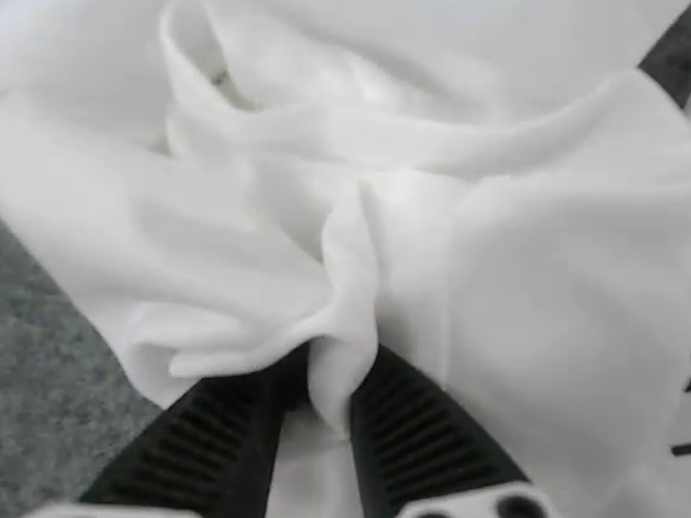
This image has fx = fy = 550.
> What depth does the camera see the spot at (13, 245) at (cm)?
11.5
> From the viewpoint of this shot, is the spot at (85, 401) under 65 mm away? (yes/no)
no
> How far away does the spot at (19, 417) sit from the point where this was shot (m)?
0.122
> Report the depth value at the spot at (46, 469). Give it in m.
0.125
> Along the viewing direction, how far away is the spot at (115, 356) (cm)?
12.0
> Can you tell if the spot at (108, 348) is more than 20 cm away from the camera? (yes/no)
no
